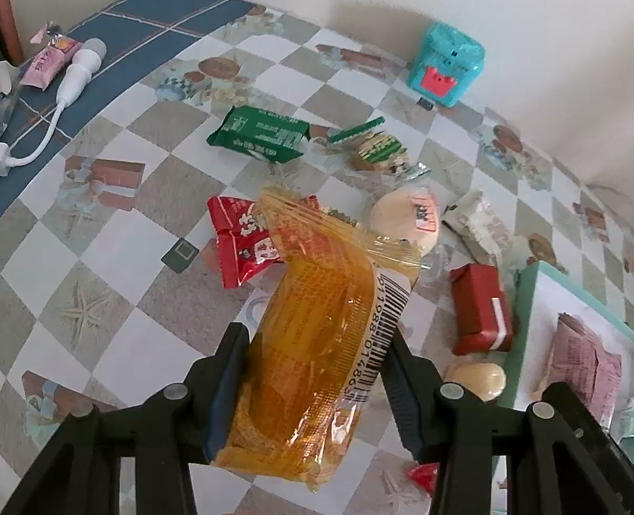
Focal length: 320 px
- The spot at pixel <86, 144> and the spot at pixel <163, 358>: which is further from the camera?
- the spot at pixel <86, 144>
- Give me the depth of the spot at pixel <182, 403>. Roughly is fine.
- 7 cm
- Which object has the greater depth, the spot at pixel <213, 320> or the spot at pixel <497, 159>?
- the spot at pixel <497, 159>
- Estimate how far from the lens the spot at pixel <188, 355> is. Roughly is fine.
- 20 cm
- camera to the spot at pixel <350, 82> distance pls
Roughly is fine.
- 35 cm
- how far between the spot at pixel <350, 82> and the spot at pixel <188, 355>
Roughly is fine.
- 35 cm
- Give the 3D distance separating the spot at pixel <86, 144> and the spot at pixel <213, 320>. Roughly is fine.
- 22 cm
